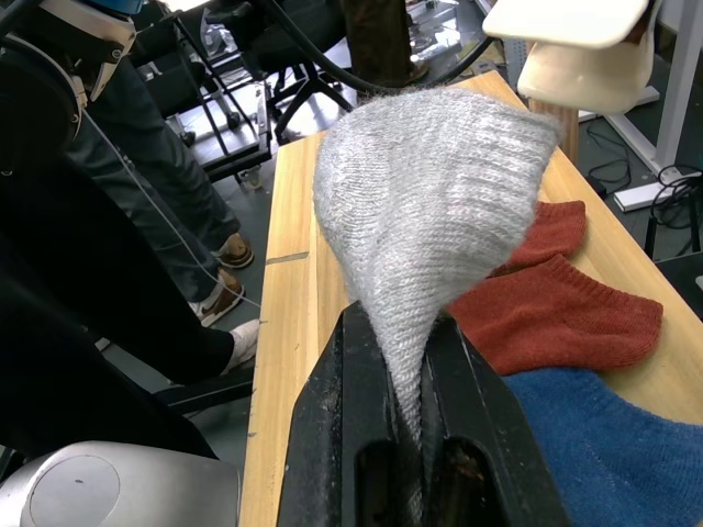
Prompt: Estimate how far the point at (642,328) lies from the point at (391,298) in the physical scene. Use centimeters. A rough figure will do.
Response: Between the point at (391,298) and the point at (642,328), the distance is 22 cm.

Prompt: Give me the range from the camera to the point at (434,281). Use centimeters. A rough figure will do.
Response: The distance between the lens and the point at (434,281) is 7 cm.

Prompt: Is the point at (642,328) less than 40 cm from the camera? (yes/no)
Response: yes

Prompt: So how far away from us is the point at (301,178) in this picture (centimeters)? A rough figure will do.
Response: The camera depth at the point at (301,178) is 46 cm.

Prompt: Distance of the point at (391,298) from the lens (centimeters)? A rough figure will do.
Response: In camera coordinates, the point at (391,298) has a depth of 7 cm.

Prompt: Figure out the depth difference between the point at (399,174) and the closer point at (434,406)
Use centimeters. A rough figure will do.
Response: Measured from the camera, the point at (399,174) sits behind the point at (434,406) by 2 cm.

Prompt: What's the depth of the point at (52,102) in this frame (centimeters)? A rough figure will do.
Response: The distance from the camera to the point at (52,102) is 21 cm.

